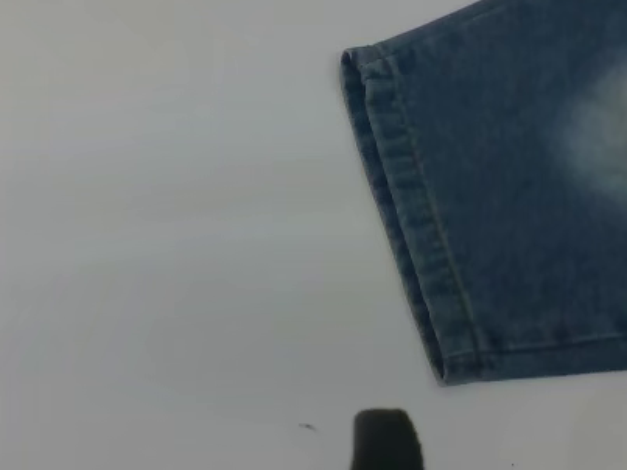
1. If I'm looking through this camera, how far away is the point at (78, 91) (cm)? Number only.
47.9
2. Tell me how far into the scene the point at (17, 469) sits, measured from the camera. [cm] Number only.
38.4
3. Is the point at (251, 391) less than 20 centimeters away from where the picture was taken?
No
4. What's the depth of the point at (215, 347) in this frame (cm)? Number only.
40.9
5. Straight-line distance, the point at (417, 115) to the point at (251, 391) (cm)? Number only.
15.7
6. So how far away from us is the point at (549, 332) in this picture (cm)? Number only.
40.9
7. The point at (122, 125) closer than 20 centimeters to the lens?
No
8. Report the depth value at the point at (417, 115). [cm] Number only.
46.0
